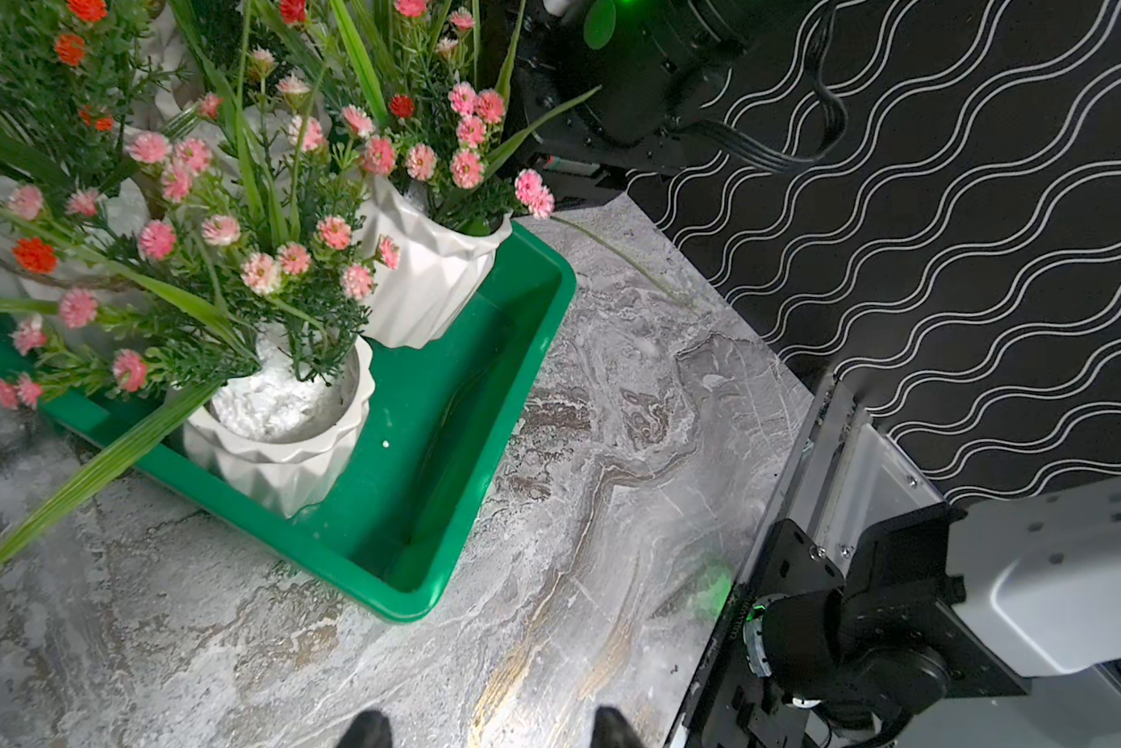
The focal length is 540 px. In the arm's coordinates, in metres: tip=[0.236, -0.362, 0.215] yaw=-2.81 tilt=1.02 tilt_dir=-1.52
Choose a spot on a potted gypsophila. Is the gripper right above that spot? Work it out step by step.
Potted gypsophila: at (389, 56)
Where the gripper would land: (319, 746)
Gap right in the picture ≈ -0.032 m (measured parallel to the ground, though from here the point appears right of the landing spot)
Gap up in the picture ≈ 0.224 m
Picture right, in the arm's axes = (cos(yaw), sin(yaw)) = (cos(-2.81), sin(-2.81)) = (-0.946, -0.326)
Picture up, in the arm's axes = (-sin(yaw), cos(yaw)) = (0.326, -0.946)
Move = gap right * picture right + gap up * picture up = -0.032 * (-0.946, -0.326) + 0.224 * (0.326, -0.946) = (0.103, -0.201) m
Goal = tip + move = (0.236, -0.362) + (0.103, -0.201) = (0.339, -0.563) m
Distance to move = sqrt(0.103^2 + (-0.201)^2) = 0.226 m
Lined up (within 0.02 m)? 0.226 >= 0.02, so no
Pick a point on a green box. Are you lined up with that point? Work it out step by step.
Green box: at (384, 540)
Where the gripper would land: (319, 746)
Gap right in the picture ≈ 0.021 m
Gap up in the picture ≈ 0.097 m
Picture right, in the arm's axes = (cos(yaw), sin(yaw)) = (cos(-2.81), sin(-2.81)) = (-0.946, -0.326)
Picture up, in the arm's axes = (-sin(yaw), cos(yaw)) = (0.326, -0.946)
Move = gap right * picture right + gap up * picture up = 0.021 * (-0.946, -0.326) + 0.097 * (0.326, -0.946) = (0.012, -0.099) m
Goal = tip + move = (0.236, -0.362) + (0.012, -0.099) = (0.248, -0.461) m
Distance to move = sqrt(0.012^2 + (-0.099)^2) = 0.100 m
Lined up (within 0.02 m)? 0.100 >= 0.02, so no
